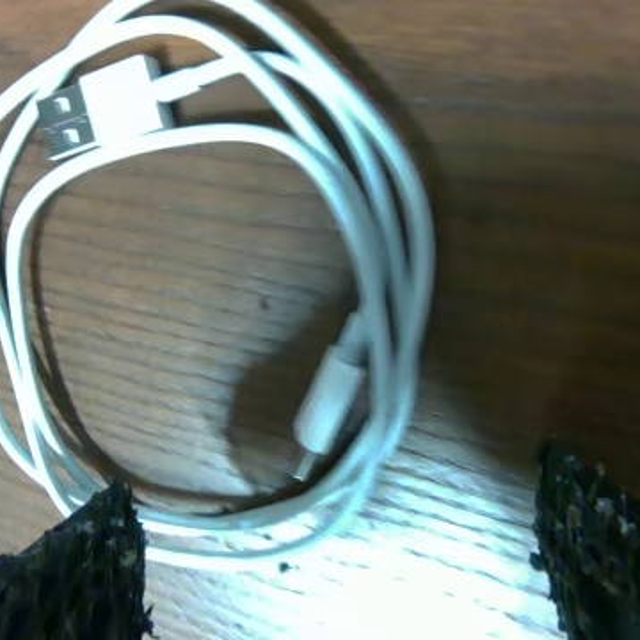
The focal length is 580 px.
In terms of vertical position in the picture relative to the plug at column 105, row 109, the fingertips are further down.
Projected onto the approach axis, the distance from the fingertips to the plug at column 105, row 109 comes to 45 millimetres.
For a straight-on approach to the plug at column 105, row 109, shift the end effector 42 millimetres to the left and 62 millimetres up.
